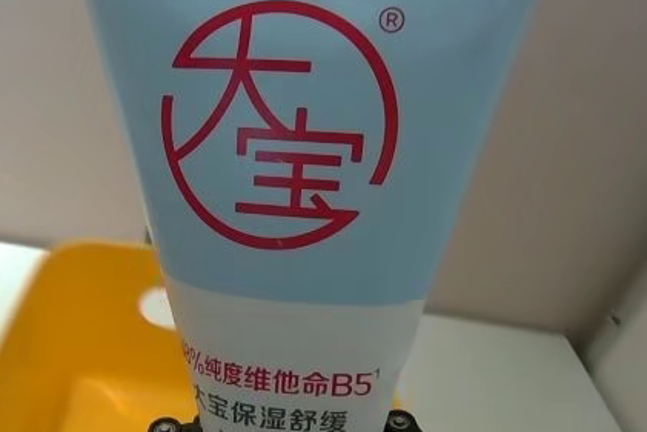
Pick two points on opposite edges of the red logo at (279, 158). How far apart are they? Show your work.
True size ≈ 3.4 cm
Edges: (279, 0), (279, 248)
Size in the image = 248 − 0 = 248 px
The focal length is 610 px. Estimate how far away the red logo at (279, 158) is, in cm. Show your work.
Depth = focal length × true size ÷ size in the image = 610 × 3.4 ÷ 248 = 8.4 cm
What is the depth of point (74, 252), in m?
0.33
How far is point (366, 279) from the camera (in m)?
0.10
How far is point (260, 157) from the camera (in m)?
0.09
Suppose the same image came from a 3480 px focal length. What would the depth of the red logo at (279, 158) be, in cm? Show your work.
Depth = focal length × true size ÷ size in the image = 3480 × 3.4 ÷ 248 = 47.7 cm
